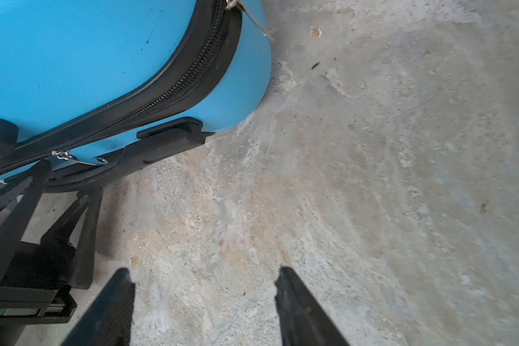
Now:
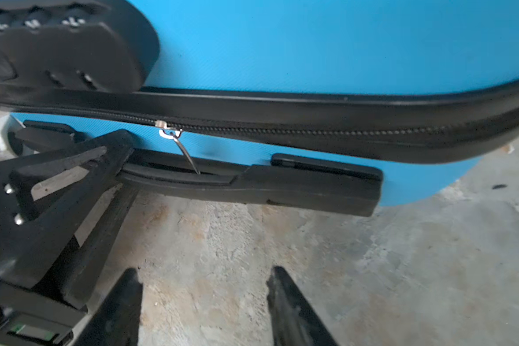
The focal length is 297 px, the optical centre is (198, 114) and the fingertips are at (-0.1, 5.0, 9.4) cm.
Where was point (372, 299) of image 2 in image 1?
[255, 180]
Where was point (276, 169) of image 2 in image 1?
[138, 142]
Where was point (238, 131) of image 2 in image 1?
[90, 138]
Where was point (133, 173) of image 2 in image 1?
[69, 183]
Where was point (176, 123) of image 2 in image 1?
[60, 148]
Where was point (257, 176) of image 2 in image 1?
[129, 152]
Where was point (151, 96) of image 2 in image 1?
[26, 146]
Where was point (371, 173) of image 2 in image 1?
[182, 121]
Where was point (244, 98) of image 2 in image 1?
[70, 125]
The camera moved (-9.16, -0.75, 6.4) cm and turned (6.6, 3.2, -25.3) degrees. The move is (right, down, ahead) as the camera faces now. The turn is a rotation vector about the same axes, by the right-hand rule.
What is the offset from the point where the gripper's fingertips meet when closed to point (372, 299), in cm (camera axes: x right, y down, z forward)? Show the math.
In image 1: (255, 180)
Lens distortion: small
With the camera's turn undone = (255, 180) rotated by (-6.6, -3.2, 25.3) degrees = (198, 231)
Disparity in x = 198 - 372 = -174 px
Pixels from centre = 198 - 198 = 0 px
Depth = (focal length * move right - pixels from centre * move ahead) / disparity = (297 * (-9.16) - 0 * 6.4) / (-174) = (-2720.52 - 0) / (-174) = -2720.52 / (-174) = 15.6 cm
Right of the camera ~ 9.3 cm
Down from the camera ~ 9.1 cm
From the fingertips = (right, down, depth) - fingertips = (9.3, 9.1, 15.6) - (-0.1, 5.0, 9.4) = (9.4, 4.1, 6.2) cm
If I closed now, would that point be between the fingertips? no
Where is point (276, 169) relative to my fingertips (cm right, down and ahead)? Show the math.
In image 1: (138, 142)
Lens distortion: small
With the camera's turn undone = (138, 142) rotated by (-6.6, -3.2, 25.3) degrees = (106, 144)
Disparity in x = 106 - 276 = -170 px
Pixels from centre = 106 - 198 = -92 px
Depth = (focal length * move right - pixels from centre * move ahead) / disparity = (297 * (-9.16) - (-92) * 6.4) / (-170) = (-2720.52 - (-588.8)) / (-170) = -2131.72 / (-170) = 12.5 cm
Right of the camera ~ 3.3 cm
Down from the camera ~ 2.1 cm
From the fingertips = (right, down, depth) - fingertips = (3.3, 2.1, 12.5) - (-0.1, 5.0, 9.4) = (3.4, -2.9, 3.1) cm
If I closed now, would that point be between the fingertips? no
